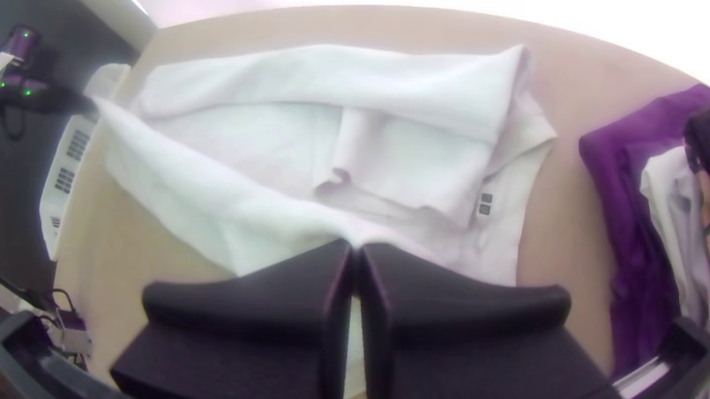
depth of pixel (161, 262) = 31.5 centimetres
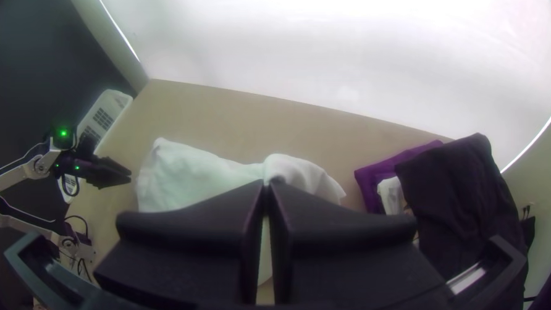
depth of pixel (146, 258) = 3.6 centimetres
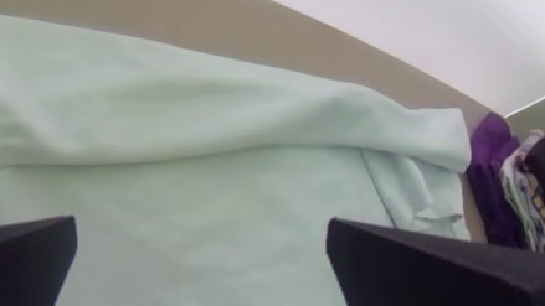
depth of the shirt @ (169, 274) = 28.1 centimetres
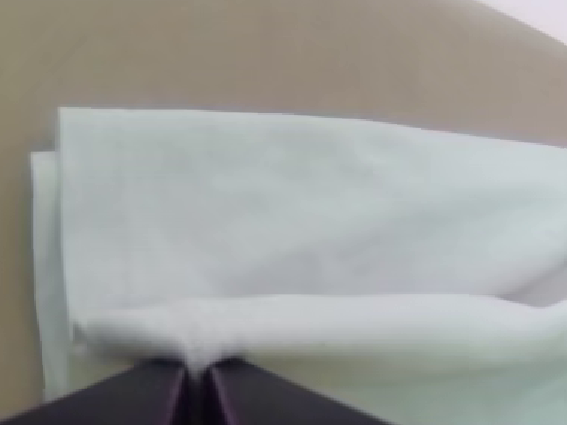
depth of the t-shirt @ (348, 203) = 20.2 centimetres
